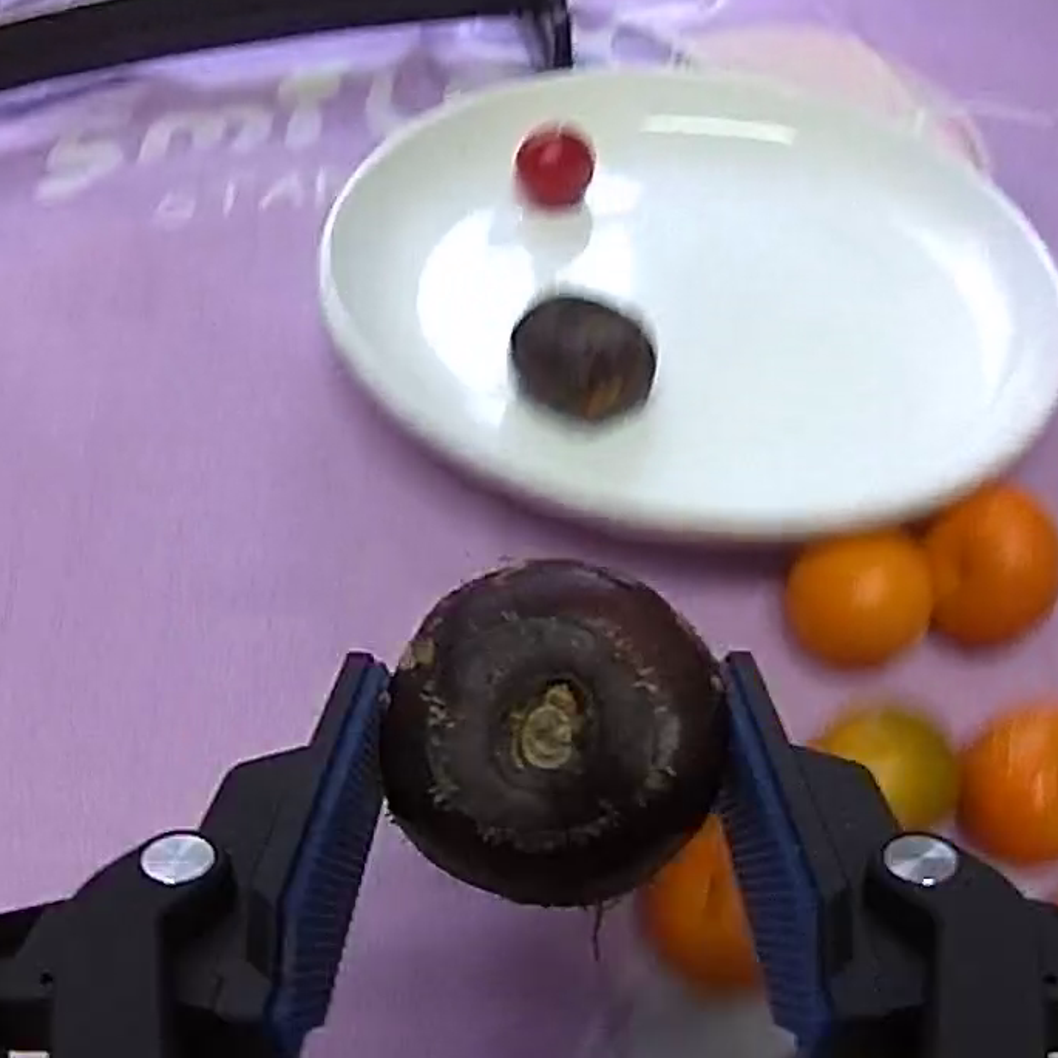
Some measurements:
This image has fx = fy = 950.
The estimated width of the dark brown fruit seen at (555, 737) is 1.6 in.
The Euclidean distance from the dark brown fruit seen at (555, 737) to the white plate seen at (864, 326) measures 10.2 in.
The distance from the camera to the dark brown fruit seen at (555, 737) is 4.1 in.
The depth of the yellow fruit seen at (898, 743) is 7.8 in.
